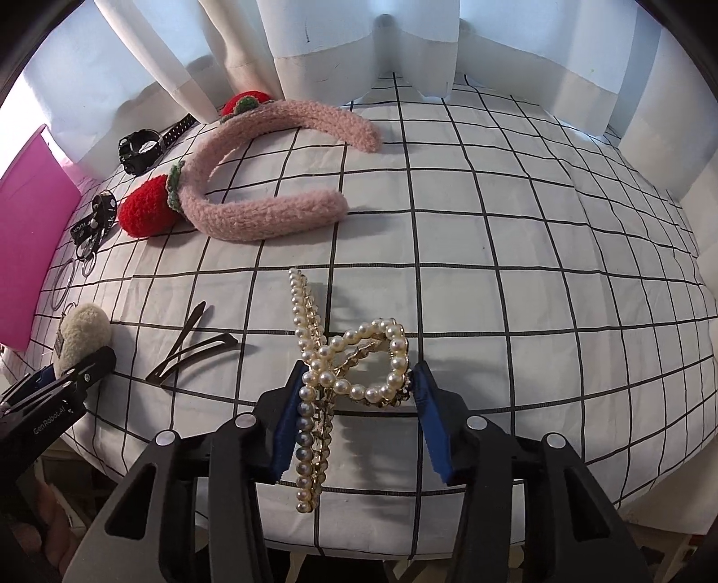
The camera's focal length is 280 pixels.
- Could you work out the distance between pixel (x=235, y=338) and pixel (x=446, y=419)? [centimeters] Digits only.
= 11.9
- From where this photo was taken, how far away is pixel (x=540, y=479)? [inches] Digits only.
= 2.1
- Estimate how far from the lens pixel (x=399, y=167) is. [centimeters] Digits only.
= 18.1
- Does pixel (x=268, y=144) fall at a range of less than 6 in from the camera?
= No.
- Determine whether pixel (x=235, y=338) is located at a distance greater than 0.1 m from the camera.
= Yes.
